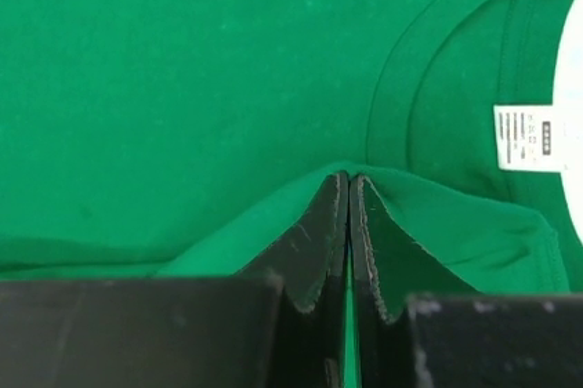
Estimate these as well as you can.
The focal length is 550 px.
Input: If the photo were flipped horizontally, which side would the white label located at (528, 129) be on, left or right?
Output: left
Input: If you cut the picture in two and binned the half with the white label located at (528, 129), which half, left or right, did you bin?
Output: right
